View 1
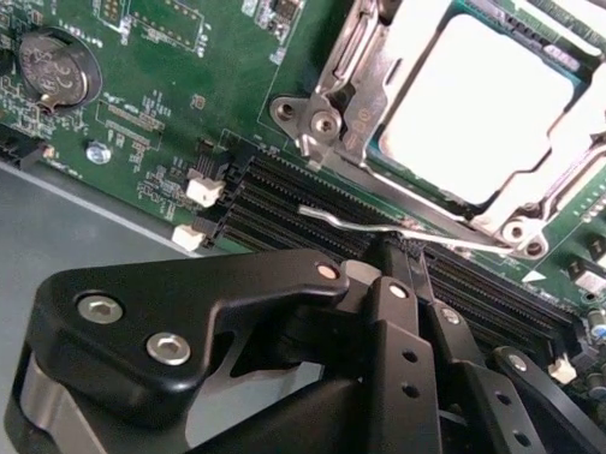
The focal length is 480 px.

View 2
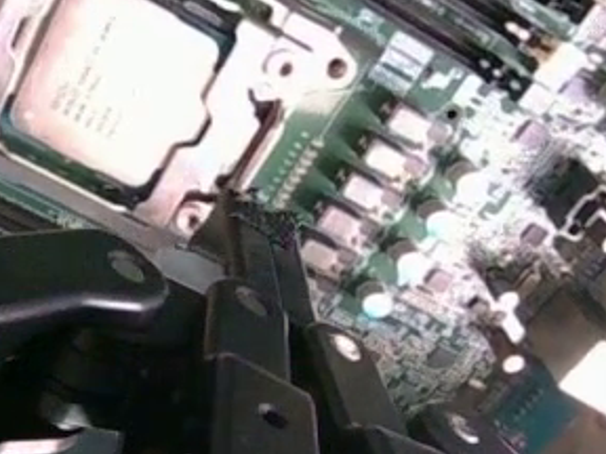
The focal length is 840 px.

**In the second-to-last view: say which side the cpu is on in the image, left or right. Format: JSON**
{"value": "right"}

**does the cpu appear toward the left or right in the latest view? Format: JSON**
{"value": "left"}

